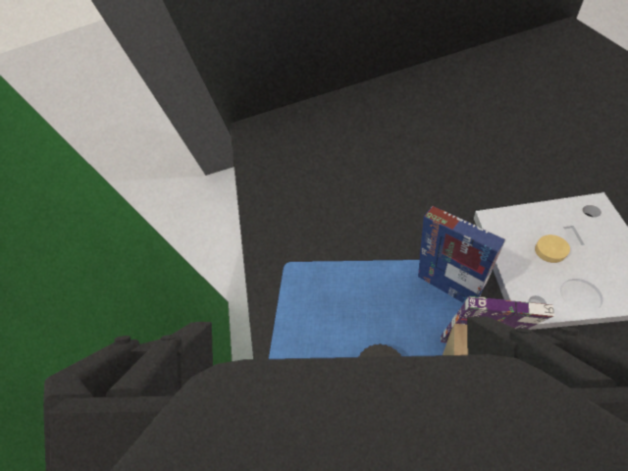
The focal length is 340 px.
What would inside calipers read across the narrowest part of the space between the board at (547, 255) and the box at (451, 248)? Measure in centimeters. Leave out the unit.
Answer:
3.0
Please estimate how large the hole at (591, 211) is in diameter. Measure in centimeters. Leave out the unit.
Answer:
2.2
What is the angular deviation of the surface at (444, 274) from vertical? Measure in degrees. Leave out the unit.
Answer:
0
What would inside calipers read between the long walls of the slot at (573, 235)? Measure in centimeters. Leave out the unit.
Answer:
1.3
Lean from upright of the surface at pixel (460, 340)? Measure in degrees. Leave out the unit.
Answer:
90
